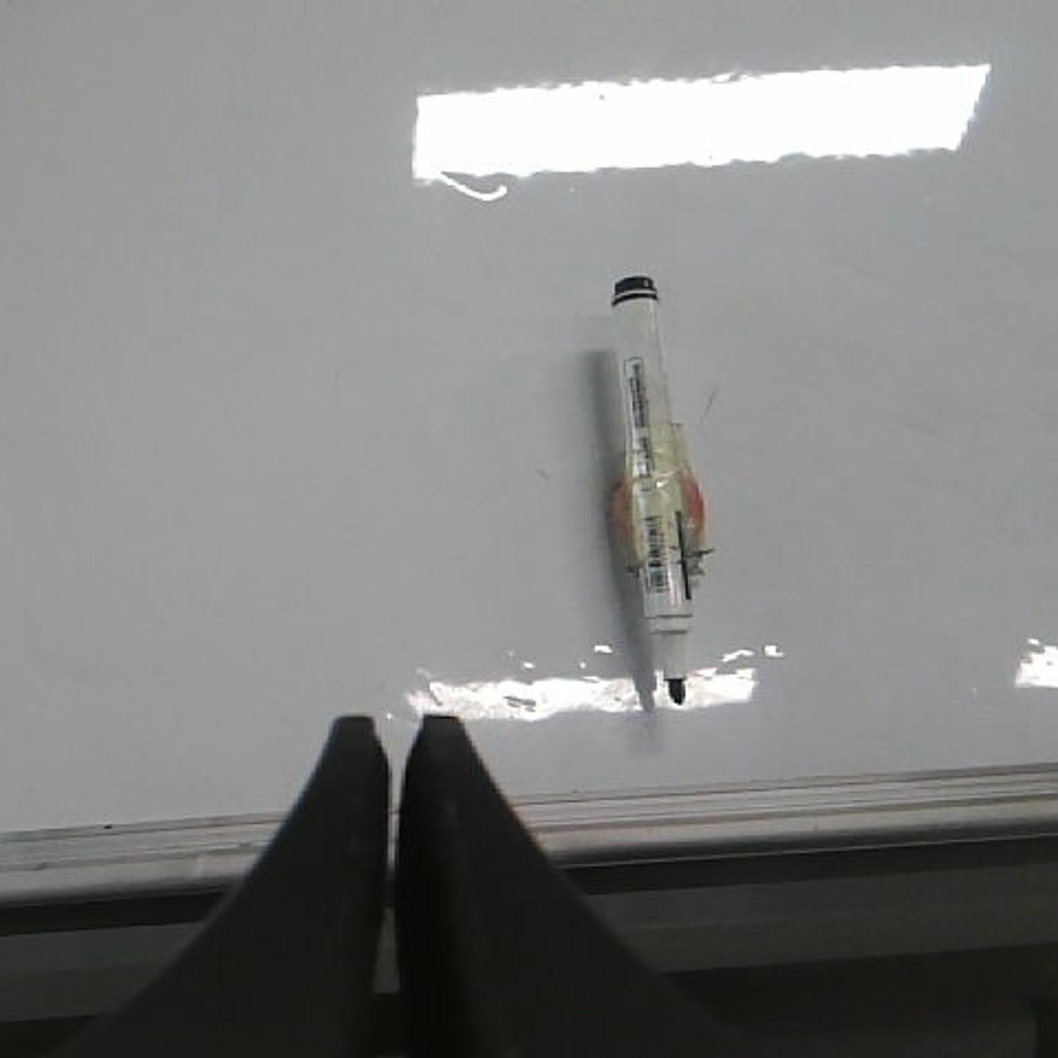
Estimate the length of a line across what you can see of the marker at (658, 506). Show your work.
Actual size ≈ 13.5 cm
Endpoints: (639, 276), (675, 702)
Size in the image = √((675 − 639)² + (702 − 276)²) = 428 px
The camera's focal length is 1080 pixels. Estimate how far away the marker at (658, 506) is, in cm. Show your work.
Depth = focal length × actual size / size in the image = 1080 × 13.5 / 428 = 34.1 cm
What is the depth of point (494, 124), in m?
0.40
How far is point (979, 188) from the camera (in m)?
0.40
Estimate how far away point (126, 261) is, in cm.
37.8
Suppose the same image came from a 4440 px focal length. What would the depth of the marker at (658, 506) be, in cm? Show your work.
Depth = focal length × actual size / size in the image = 4440 × 13.5 / 428 = 140.0 cm
